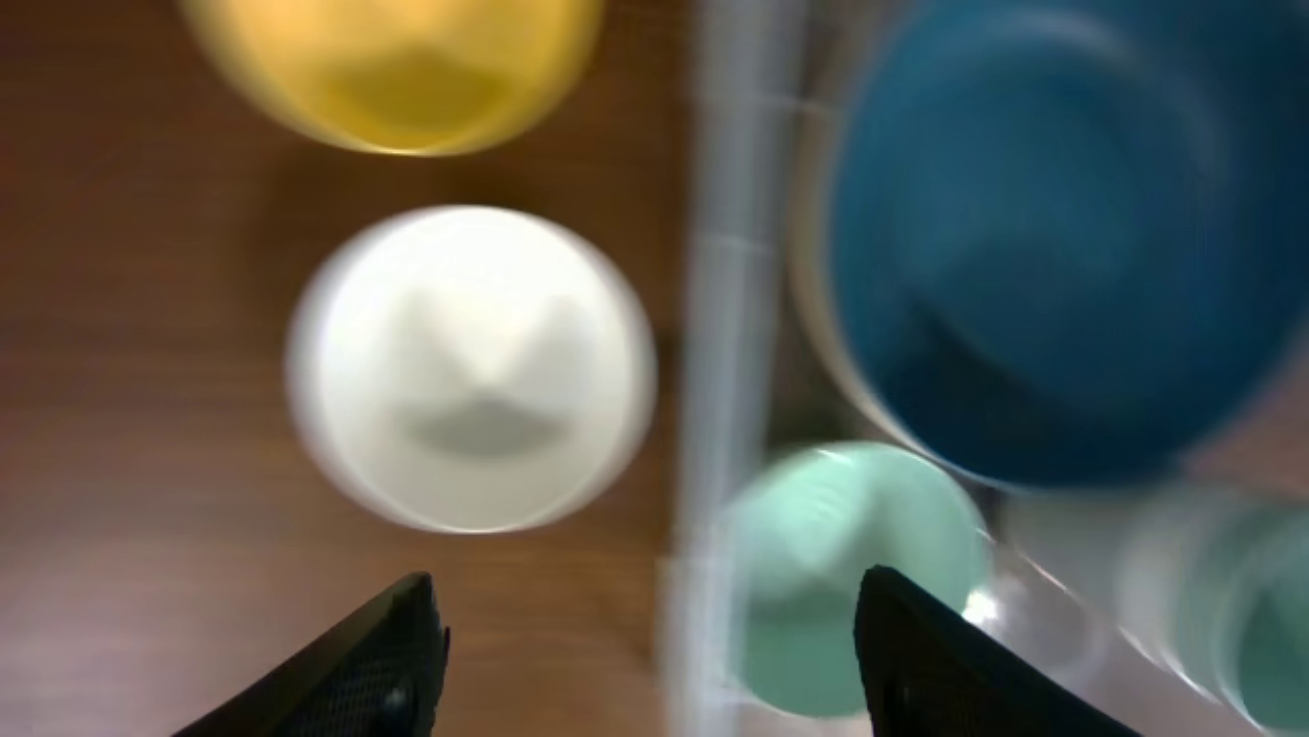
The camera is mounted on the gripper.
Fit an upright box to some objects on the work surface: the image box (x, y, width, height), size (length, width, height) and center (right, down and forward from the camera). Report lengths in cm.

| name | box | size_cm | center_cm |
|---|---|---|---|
| white bowl | [286, 207, 371, 325] | [13.7, 12.6, 4.7] | [-7.1, 0.5, 26.0] |

